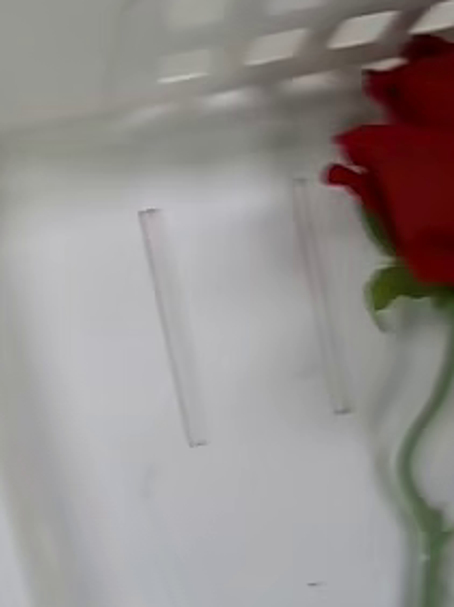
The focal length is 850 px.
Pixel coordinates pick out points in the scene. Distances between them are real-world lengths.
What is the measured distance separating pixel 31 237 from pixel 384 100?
110 millimetres

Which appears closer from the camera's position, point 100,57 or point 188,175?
point 100,57

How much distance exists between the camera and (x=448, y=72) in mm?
240

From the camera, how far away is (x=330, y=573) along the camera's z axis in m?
0.268

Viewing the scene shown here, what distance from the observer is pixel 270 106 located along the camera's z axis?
260 millimetres

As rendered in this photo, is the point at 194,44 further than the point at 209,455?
No

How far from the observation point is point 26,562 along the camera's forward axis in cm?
22.7

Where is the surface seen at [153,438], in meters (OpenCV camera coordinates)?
(-0.023, 0.042, 0.259)

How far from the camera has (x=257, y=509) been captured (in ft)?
0.866

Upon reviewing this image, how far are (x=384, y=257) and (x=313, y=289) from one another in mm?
24

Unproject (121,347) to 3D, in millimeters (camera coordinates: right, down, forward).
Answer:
(-32, 14, 256)

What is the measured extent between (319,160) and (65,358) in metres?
0.098

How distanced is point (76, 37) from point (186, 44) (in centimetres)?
3.1

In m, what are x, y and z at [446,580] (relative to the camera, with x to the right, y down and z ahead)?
(0.071, 0.090, 0.273)

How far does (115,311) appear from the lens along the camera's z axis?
0.256 meters

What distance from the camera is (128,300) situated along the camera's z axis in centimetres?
25.6

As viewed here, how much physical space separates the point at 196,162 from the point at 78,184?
3.6cm

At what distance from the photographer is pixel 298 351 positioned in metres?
0.263

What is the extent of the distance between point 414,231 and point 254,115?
62 mm

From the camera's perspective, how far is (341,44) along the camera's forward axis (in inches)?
9.44

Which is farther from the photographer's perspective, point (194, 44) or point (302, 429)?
point (302, 429)
